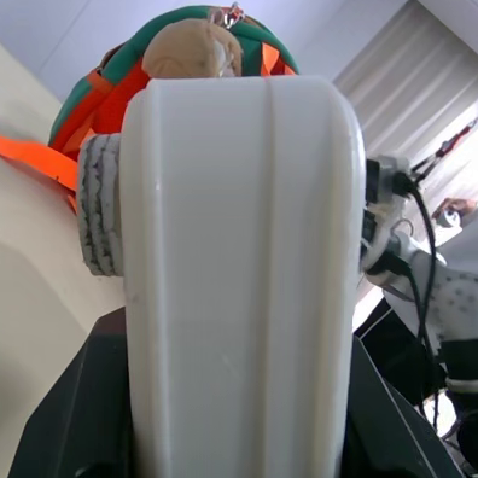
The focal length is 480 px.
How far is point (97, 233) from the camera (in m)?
0.07
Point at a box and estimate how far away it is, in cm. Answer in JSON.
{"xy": [242, 299], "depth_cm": 6.0}
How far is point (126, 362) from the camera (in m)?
0.07
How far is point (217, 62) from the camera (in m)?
0.41
